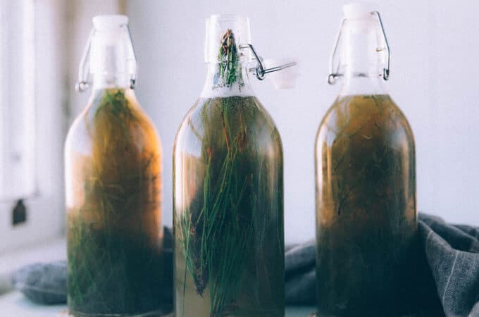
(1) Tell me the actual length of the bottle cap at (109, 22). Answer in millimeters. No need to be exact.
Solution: 31 mm.
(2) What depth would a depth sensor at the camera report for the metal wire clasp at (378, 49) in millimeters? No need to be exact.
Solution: 682 mm.
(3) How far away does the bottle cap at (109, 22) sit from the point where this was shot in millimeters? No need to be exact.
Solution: 718 mm.
